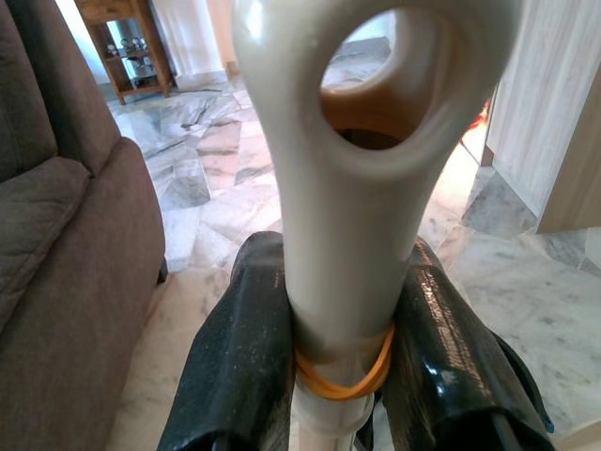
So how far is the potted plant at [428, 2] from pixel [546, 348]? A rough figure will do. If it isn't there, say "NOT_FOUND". NOT_FOUND
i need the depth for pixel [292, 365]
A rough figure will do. It's roughly 7cm from the lens.
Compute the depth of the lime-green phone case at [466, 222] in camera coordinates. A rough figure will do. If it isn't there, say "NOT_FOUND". NOT_FOUND
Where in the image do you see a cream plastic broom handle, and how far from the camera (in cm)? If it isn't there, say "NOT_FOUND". [351, 188], 6cm
